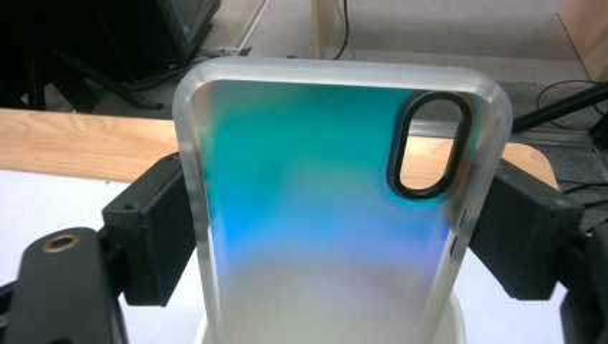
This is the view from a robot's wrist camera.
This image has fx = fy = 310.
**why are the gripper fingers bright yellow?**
they're not, they're black

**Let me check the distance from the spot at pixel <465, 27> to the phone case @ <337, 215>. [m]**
Approximately 2.00 metres.

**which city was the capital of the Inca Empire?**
Cusco was the capital of the Inca Empire.

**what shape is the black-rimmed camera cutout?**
elongated oval, like a pill

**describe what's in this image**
A translucent phone case with a blue-green tint is between two black gripper fingers, above a white surface with a wood-look edge and a carpeted floor with cables behind it.

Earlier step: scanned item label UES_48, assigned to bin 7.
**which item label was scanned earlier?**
The label scanned earlier was UES_48.

